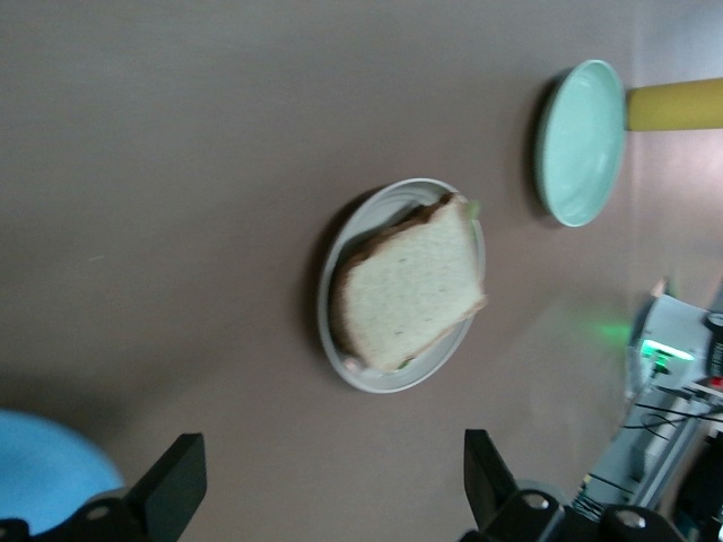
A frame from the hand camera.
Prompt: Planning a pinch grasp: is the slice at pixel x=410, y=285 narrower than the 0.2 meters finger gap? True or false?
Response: true

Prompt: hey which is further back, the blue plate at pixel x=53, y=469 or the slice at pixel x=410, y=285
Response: The slice is further away.

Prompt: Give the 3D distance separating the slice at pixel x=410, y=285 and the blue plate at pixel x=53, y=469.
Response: That's roughly 263 millimeters.

